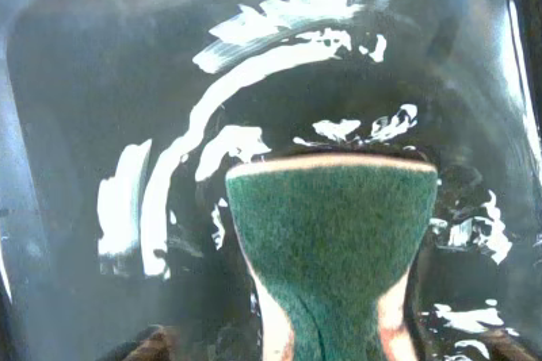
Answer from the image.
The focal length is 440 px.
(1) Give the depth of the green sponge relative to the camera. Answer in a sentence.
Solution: From the viewpoint of this photo, the green sponge is 106mm away.
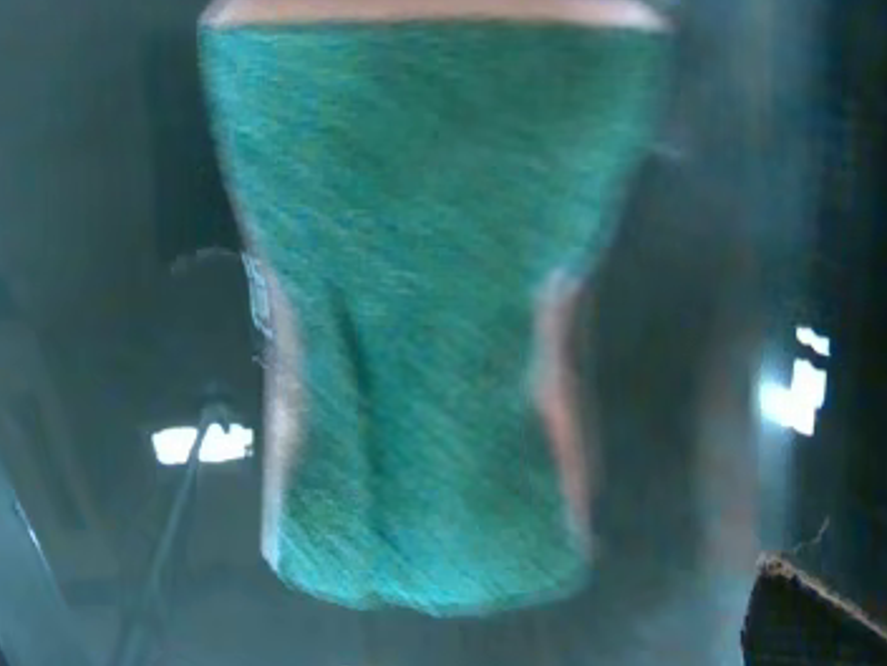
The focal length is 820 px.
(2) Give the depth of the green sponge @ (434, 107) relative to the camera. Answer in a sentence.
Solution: From the viewpoint of this photo, the green sponge is 98mm away.
